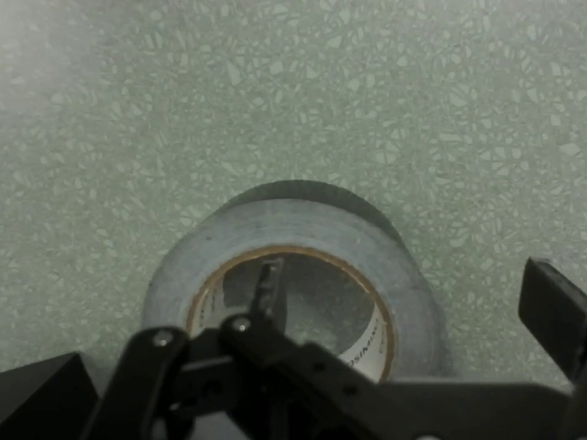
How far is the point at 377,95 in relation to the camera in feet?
0.65

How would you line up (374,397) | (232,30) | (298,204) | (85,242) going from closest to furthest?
(374,397) < (298,204) < (232,30) < (85,242)

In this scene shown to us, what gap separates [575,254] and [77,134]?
0.790 feet

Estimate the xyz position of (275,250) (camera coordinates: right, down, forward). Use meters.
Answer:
(-0.006, 0.011, 0.162)

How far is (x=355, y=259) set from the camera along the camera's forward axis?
0.516 ft

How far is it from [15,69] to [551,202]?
0.25 m

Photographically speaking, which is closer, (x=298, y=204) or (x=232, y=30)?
(x=298, y=204)

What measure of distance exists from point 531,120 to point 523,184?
0.03 meters

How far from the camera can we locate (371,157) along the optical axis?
8.08 inches

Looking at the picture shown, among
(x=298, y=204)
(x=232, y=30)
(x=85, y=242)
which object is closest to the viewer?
(x=298, y=204)

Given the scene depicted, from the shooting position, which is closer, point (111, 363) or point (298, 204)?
point (298, 204)

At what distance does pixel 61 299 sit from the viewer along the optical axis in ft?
0.78

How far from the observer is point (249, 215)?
16.2 cm

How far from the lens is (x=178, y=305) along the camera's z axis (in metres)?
0.17

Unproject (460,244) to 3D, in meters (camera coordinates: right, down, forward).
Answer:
(0.079, 0.011, 0.209)

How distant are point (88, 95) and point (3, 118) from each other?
44 mm

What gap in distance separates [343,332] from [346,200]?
0.08 m

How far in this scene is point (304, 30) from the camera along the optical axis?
0.645 feet

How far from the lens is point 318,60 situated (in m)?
0.20

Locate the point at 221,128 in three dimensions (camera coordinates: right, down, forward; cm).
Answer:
(-3.3, -4.2, 21.0)

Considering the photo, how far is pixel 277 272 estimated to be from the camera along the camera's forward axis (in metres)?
0.15

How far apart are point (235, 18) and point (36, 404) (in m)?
0.19

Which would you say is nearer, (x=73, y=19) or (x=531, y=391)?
(x=531, y=391)
